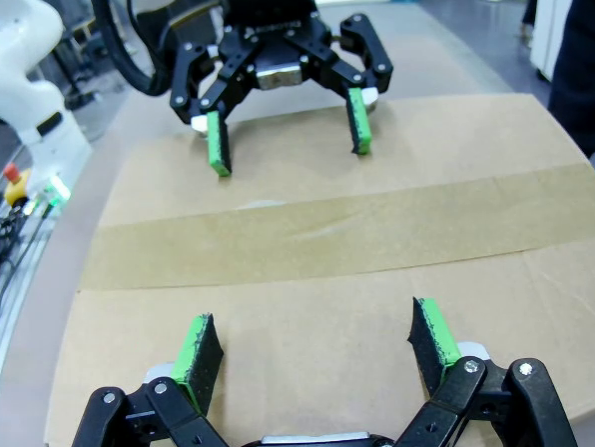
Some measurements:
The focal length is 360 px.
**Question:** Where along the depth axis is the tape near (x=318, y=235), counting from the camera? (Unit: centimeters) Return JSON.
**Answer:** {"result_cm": 17.9}

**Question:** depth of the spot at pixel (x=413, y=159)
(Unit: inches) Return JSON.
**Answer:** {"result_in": 8.2}

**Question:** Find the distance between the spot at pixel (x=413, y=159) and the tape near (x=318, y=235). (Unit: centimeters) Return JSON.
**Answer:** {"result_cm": 8.0}

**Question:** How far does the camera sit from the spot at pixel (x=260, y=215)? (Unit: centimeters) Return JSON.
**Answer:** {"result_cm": 19.3}

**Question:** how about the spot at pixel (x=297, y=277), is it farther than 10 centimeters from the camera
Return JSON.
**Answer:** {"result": true}

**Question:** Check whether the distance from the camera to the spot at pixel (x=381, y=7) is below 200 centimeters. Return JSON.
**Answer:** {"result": true}

